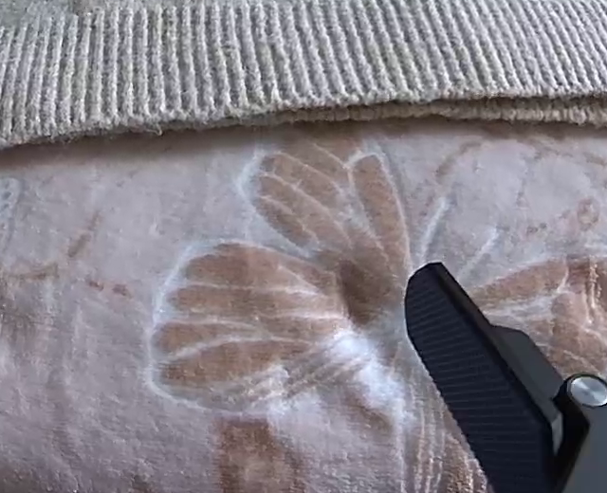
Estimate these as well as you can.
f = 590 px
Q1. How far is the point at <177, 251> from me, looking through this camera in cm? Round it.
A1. 17cm

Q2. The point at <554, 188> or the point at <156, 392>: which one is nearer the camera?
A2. the point at <156, 392>

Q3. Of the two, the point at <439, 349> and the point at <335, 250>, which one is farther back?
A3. the point at <335, 250>

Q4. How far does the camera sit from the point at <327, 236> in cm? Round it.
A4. 18cm

